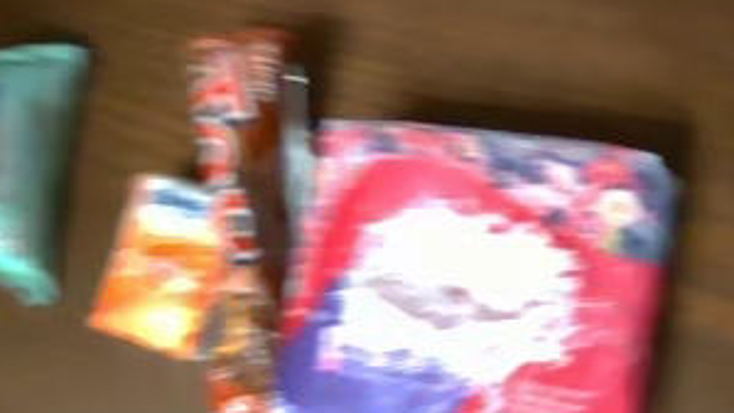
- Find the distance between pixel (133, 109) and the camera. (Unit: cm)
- About 40.1 centimetres
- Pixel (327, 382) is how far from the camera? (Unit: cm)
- About 28.6 centimetres
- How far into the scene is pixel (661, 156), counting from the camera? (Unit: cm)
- About 32.0 centimetres
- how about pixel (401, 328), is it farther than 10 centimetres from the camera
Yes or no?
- Yes
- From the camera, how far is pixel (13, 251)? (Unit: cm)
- About 36.9 centimetres
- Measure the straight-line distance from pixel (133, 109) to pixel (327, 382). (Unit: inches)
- About 7.4 inches
